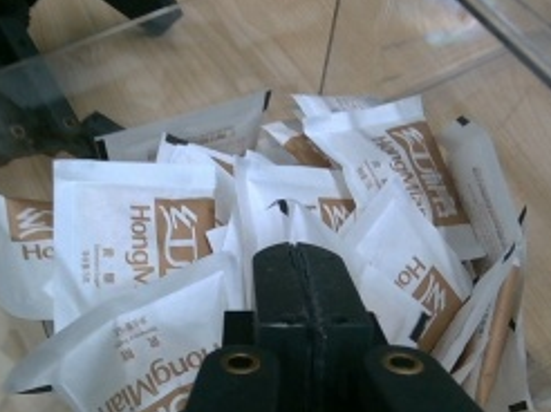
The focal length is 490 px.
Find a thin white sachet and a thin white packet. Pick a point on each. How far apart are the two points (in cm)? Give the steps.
Thin white sachet: pixel (135, 209), depth ≈ 14.9 cm
Thin white packet: pixel (14, 220), depth ≈ 15.3 cm
Difference across the image ≈ 3.9 cm
Depth difference = 15.3 - 14.9 = 0.4 cm
Straight-line distance = sqrt(difference across the image^2 + depth difference^2) = sqrt(3.9^2 + 0.4^2) = 3.9 cm
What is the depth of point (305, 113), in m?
0.182
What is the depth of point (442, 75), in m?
0.264
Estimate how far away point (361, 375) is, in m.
0.073
